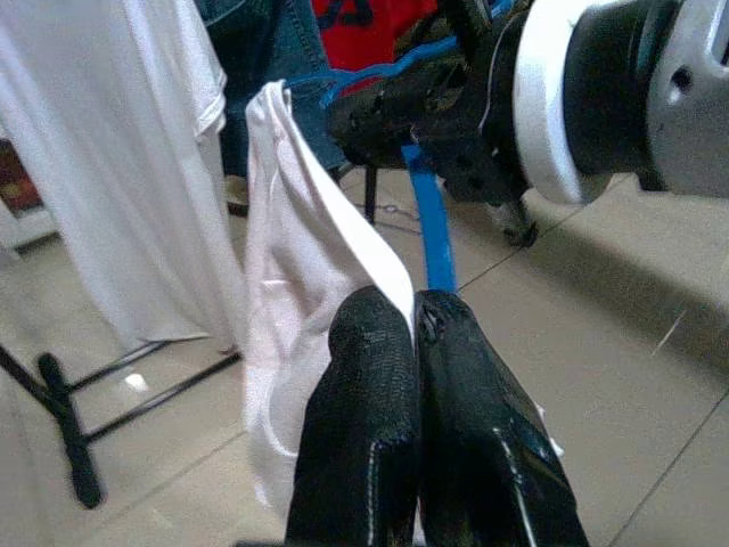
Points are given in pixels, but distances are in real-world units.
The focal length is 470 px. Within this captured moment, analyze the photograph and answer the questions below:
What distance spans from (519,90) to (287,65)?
2.145 ft

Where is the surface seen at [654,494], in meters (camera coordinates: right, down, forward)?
(0.518, 0.394, 0.840)

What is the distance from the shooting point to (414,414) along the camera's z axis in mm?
61

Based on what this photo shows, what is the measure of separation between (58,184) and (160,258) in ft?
0.636

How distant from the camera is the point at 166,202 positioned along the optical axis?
73.1 cm

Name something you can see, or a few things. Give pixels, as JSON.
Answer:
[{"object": "blue hanger", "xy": [432, 235]}, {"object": "white garment", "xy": [299, 285]}]

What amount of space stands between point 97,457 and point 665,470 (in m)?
1.065

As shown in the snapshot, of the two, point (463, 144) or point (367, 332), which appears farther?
point (463, 144)

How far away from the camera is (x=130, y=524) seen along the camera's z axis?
806 mm

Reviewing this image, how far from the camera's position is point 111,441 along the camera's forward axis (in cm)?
89.0

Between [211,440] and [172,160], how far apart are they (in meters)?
0.533

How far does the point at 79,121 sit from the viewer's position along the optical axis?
677 mm

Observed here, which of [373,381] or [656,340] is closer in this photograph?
[373,381]

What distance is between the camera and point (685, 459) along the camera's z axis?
2.900 ft

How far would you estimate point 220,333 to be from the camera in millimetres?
948

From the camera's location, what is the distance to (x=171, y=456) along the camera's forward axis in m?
0.875

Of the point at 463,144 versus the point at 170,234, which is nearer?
the point at 463,144

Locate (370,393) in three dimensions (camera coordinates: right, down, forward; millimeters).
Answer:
(0, 16, 62)
